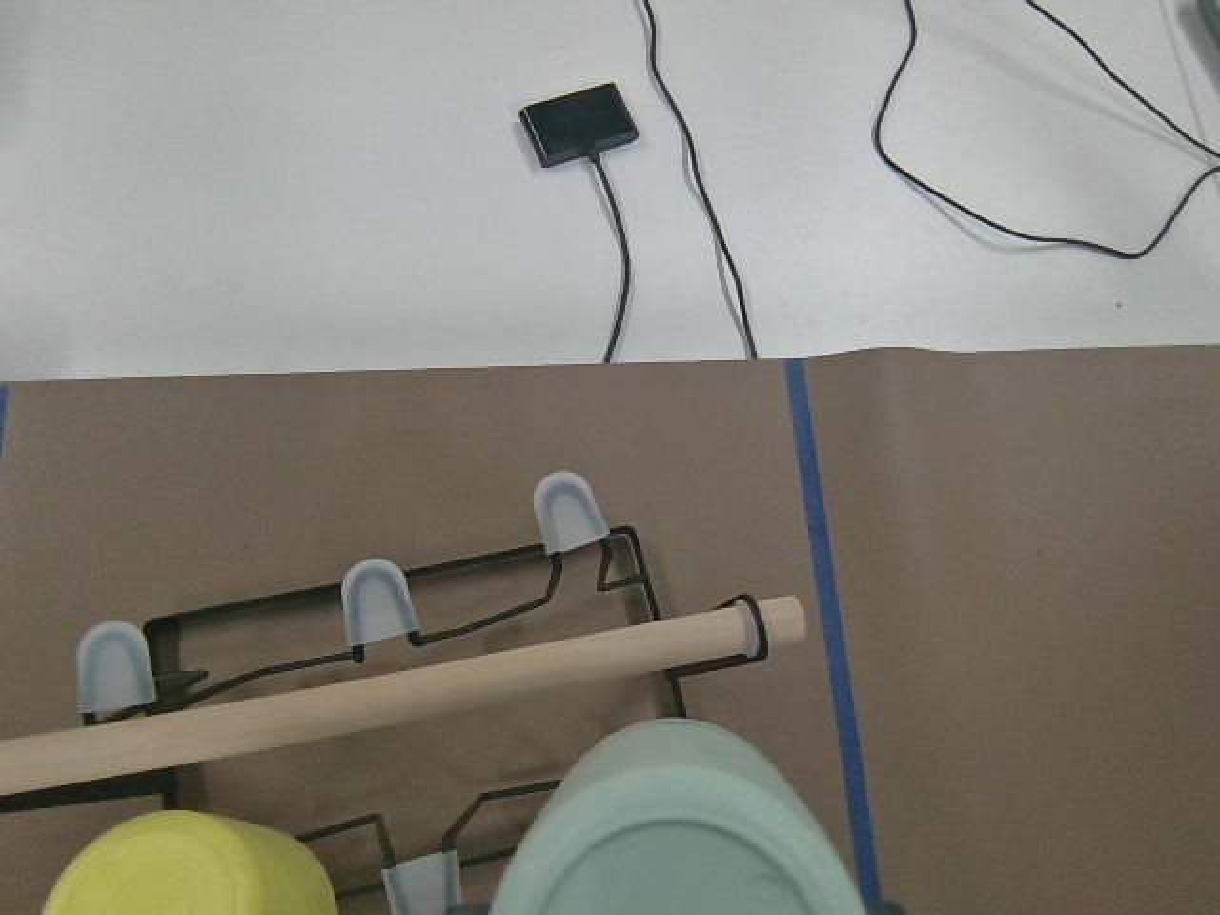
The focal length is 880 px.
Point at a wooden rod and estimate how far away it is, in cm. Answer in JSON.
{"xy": [138, 744], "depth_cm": 23.5}
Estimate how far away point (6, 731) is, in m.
0.384
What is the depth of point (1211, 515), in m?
0.484
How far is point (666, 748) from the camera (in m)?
0.160
